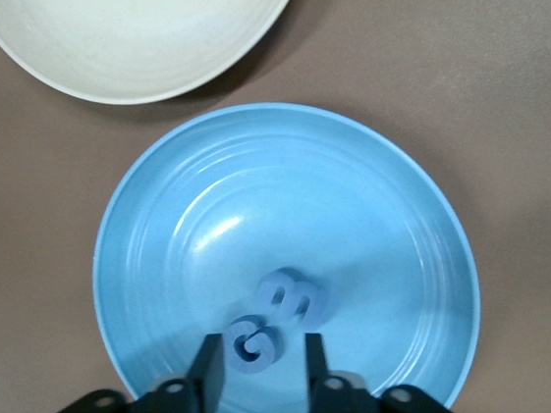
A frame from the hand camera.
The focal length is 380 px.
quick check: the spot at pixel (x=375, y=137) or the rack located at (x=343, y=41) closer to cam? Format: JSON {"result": null}
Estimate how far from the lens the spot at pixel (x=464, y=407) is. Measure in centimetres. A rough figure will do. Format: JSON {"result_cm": 20}
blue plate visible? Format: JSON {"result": true}
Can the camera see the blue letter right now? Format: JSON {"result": true}
